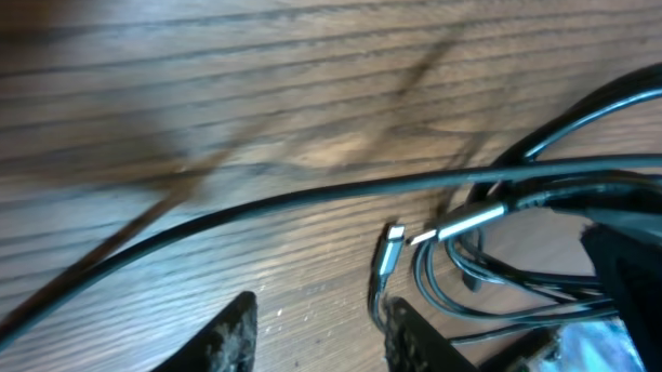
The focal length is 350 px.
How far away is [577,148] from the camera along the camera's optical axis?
0.756ft

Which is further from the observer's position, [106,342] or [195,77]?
[106,342]

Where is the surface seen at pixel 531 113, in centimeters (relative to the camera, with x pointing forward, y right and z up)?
(17.4, 9.9, 3.6)

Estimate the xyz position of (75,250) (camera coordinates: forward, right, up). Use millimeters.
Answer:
(90, -67, -17)

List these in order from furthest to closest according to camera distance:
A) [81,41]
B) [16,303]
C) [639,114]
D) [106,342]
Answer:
1. [639,114]
2. [106,342]
3. [16,303]
4. [81,41]

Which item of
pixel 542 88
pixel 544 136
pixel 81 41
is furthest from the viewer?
pixel 542 88

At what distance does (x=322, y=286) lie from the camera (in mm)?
161

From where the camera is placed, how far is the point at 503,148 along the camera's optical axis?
0.18 m

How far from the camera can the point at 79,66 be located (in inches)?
2.74

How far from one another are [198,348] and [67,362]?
0.263 feet

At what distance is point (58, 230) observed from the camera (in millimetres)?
85

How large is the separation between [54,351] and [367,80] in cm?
12.6

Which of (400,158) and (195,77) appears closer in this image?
(195,77)

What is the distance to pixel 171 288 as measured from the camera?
0.11 meters

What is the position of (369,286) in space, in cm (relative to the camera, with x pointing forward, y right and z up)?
(18.4, 2.0, -5.3)

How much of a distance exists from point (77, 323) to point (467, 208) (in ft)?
0.51

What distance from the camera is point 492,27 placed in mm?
126

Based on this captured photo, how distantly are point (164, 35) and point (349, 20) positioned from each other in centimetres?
4.7

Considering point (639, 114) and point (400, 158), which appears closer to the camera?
point (400, 158)

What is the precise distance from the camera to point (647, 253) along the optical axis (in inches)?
6.10

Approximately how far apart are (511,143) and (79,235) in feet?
0.60

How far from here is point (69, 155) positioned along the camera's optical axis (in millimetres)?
77

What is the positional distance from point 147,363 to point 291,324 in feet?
0.20
